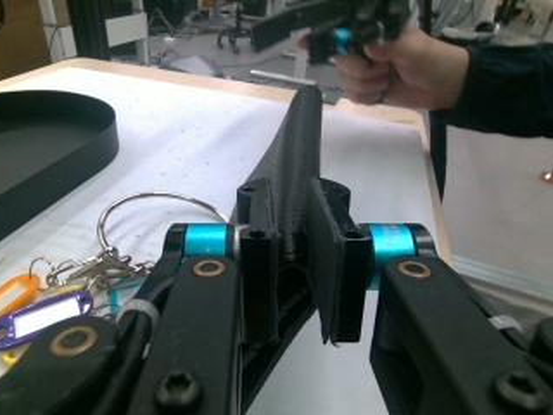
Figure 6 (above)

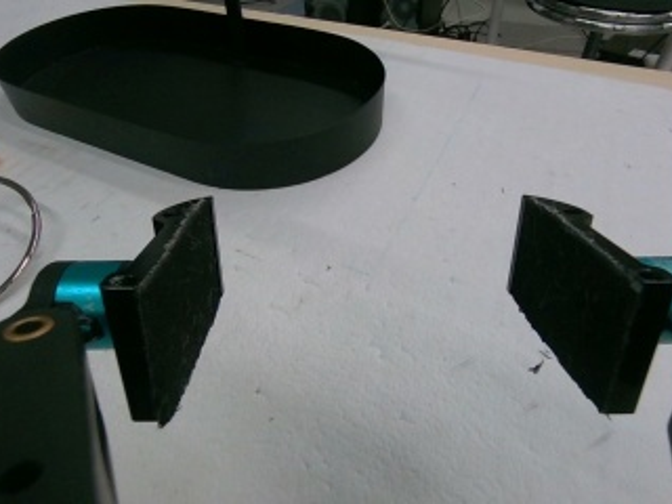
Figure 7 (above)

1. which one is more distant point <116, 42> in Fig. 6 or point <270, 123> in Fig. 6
Point <116, 42> in Fig. 6.
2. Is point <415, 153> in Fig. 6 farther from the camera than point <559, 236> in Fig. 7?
Yep.
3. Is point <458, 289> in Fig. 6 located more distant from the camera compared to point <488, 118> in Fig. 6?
Nope.
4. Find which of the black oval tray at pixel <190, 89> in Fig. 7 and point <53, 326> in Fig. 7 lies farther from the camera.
The black oval tray at pixel <190, 89> in Fig. 7.
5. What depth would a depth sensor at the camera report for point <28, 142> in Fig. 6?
336 millimeters.
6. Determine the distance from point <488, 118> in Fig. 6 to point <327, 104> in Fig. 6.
234 millimeters.
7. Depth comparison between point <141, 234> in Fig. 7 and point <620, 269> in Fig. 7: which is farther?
Point <141, 234> in Fig. 7.
